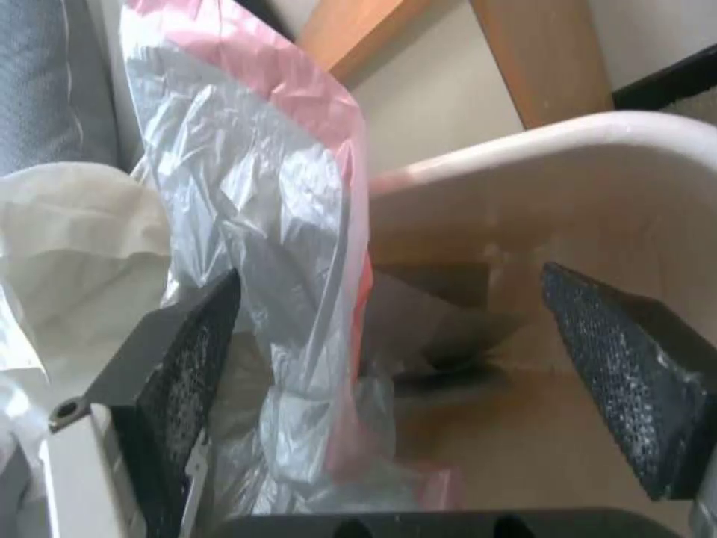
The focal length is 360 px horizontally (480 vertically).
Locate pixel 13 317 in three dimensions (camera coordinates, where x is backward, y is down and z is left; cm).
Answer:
(-32.9, 3.4, 32.0)

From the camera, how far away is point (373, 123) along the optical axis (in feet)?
1.35

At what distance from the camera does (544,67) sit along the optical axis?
1.224 ft

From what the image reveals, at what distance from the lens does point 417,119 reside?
1.285 feet

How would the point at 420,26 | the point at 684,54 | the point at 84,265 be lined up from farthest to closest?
the point at 684,54, the point at 84,265, the point at 420,26

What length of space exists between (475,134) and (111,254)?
416mm

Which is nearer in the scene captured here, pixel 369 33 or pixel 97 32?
pixel 369 33

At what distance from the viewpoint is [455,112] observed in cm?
37.0

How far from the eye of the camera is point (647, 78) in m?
0.60

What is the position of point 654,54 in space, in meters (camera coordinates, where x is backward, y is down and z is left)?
(-0.577, -0.259, -0.473)

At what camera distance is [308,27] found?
654 millimetres

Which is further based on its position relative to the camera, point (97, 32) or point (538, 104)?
point (97, 32)

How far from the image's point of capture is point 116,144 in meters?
0.61

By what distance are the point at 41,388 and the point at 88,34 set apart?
0.45 m

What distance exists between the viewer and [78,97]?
22.38 inches

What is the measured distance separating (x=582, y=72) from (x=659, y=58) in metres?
0.21

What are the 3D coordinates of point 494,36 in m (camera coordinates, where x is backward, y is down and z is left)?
(-0.307, -0.149, -0.115)

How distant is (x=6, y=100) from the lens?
54.5 cm

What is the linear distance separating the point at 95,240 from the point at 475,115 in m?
0.42

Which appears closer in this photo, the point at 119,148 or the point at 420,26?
the point at 420,26

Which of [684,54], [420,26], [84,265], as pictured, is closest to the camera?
[420,26]

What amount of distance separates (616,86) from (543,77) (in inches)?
14.62

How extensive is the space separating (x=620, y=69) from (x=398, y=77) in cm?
47.8
